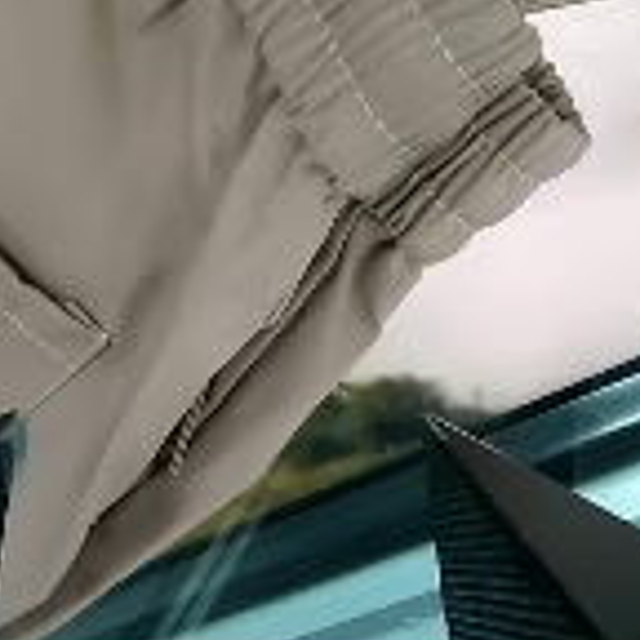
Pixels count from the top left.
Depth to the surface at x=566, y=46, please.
Around 27.2 cm.

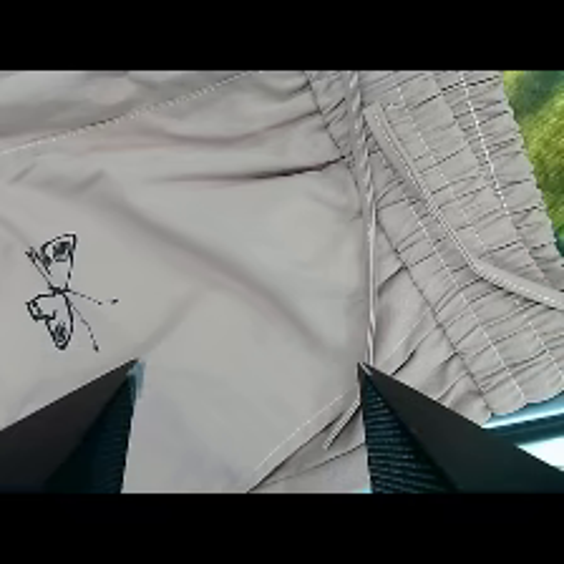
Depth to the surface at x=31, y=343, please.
Around 37.2 cm.

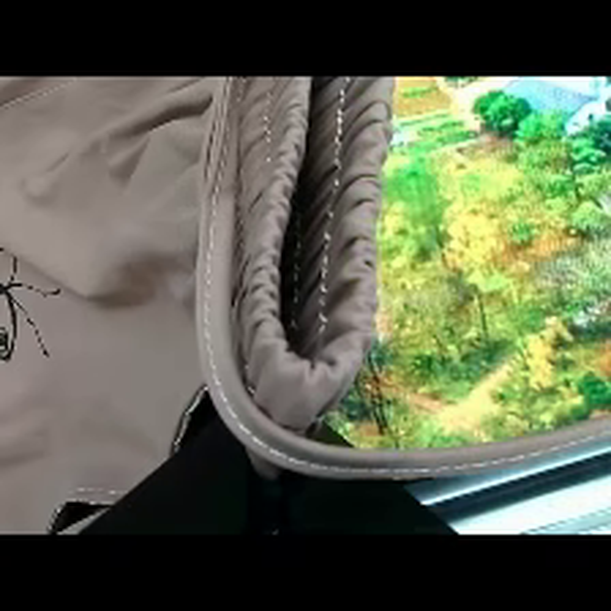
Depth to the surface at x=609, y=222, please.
Around 29.1 cm.

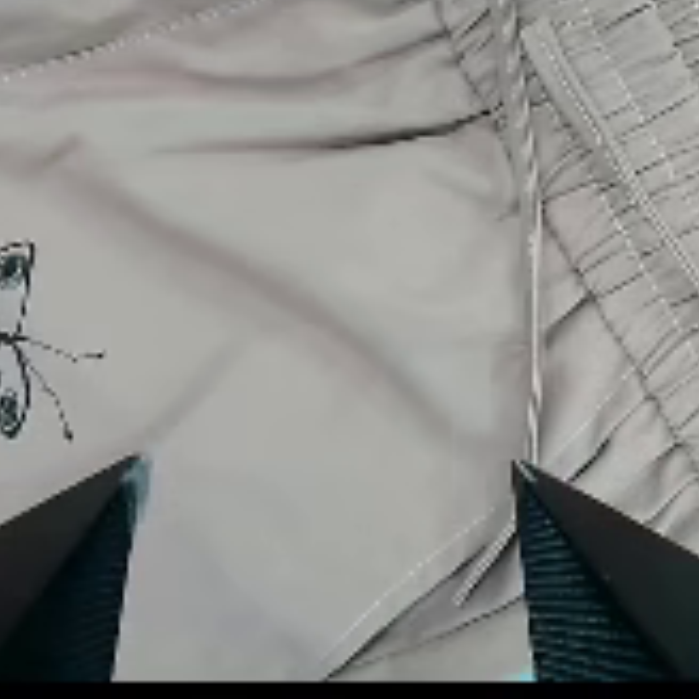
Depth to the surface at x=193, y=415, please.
Around 34.2 cm.

